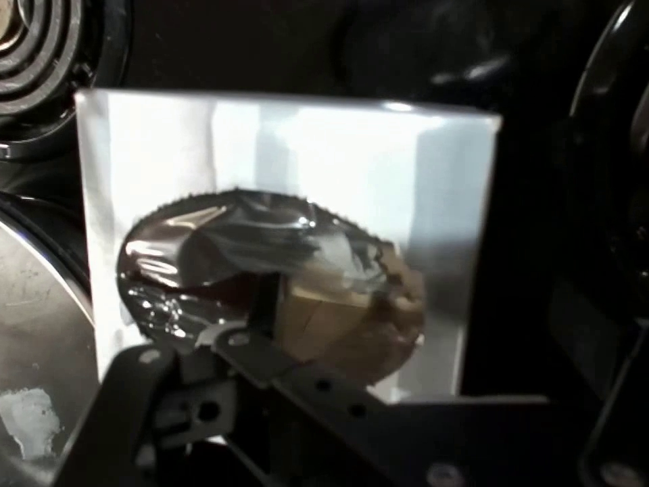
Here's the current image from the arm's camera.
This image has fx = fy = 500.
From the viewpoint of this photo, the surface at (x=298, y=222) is 0.145 meters away.
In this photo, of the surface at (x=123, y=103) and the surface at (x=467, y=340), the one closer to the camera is the surface at (x=123, y=103).
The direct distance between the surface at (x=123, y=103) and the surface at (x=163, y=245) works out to 0.044 meters.
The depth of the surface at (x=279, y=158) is 0.141 meters.
